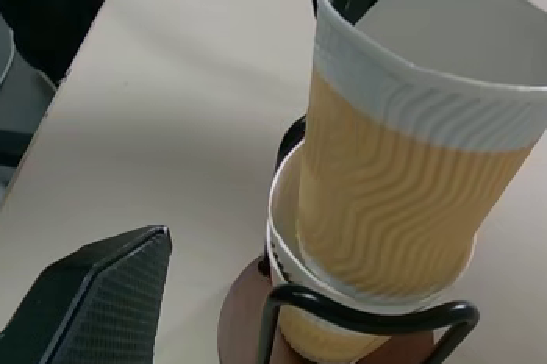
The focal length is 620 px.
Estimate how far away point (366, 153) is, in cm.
16.2
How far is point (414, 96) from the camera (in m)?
0.14
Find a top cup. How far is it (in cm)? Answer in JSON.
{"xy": [435, 96], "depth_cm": 14.1}
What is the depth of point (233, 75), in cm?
39.3
